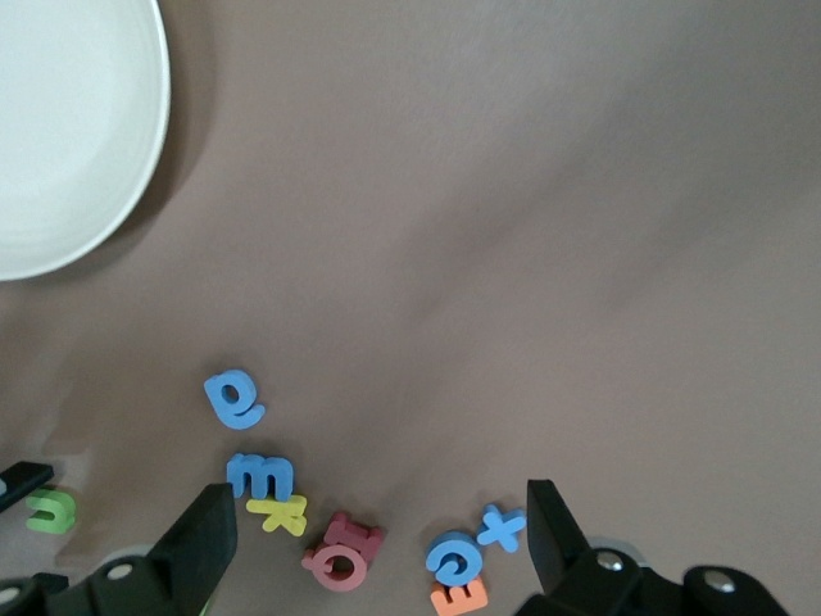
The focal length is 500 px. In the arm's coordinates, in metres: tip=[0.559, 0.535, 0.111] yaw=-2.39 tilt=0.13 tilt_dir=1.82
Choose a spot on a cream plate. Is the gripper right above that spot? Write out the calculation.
Cream plate: pixel (84, 63)
Where the gripper would land: (404, 374)
Gap right in the picture ≈ -0.150 m
Gap up in the picture ≈ 0.158 m
Picture right, in the arm's axes = (cos(yaw), sin(yaw)) = (cos(-2.39), sin(-2.39)) = (-0.731, -0.683)
Picture up, in the arm's axes = (-sin(yaw), cos(yaw)) = (0.683, -0.731)
Move = gap right * picture right + gap up * picture up = -0.150 * (-0.731, -0.683) + 0.158 * (0.683, -0.731) = (0.218, -0.013) m
Goal = tip + move = (0.559, 0.535) + (0.218, -0.013) = (0.777, 0.522) m
Length of the move = sqrt(0.218^2 + (-0.013)^2) = 0.218 m
Lined up (within 0.02 m)? 0.218 >= 0.02, so no
